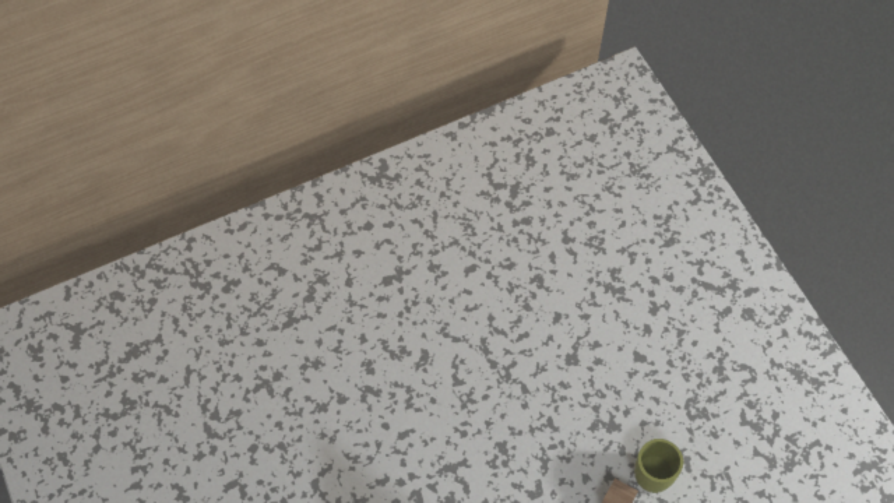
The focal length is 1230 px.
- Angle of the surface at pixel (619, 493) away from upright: 90°
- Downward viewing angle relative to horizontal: 63°
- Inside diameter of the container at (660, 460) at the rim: 3.5 cm
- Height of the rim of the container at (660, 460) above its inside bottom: 3.7 cm
